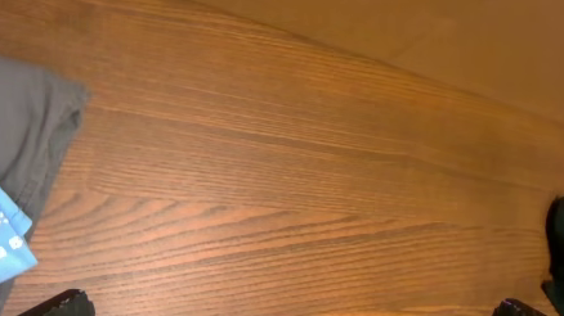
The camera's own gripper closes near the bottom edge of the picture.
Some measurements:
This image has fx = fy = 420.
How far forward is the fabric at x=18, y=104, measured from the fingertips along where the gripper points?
226 mm.
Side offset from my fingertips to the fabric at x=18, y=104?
Left 205 mm.
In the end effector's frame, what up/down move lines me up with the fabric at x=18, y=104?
Down 23 mm.
